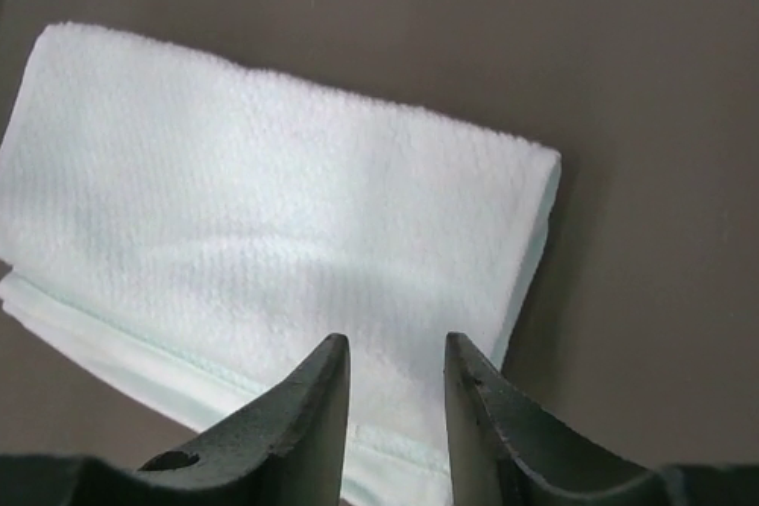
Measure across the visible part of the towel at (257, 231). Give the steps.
Actual span ≈ 14.6 cm
Edge pixels: (189, 425), (309, 84)
Apparent span = √((309 - 189)² + (425 - 84)²) = 361 px
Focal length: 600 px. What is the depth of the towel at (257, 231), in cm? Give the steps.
Distance = focal length · actual span / apparent span = 600 · 14.6 / 361 = 24.3 cm
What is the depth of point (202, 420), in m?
0.243
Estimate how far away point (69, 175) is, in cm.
25.5
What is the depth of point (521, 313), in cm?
20.9
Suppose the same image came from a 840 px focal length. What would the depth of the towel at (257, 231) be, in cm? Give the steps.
Distance = focal length · actual span / apparent span = 840 · 14.6 / 361 = 34.0 cm
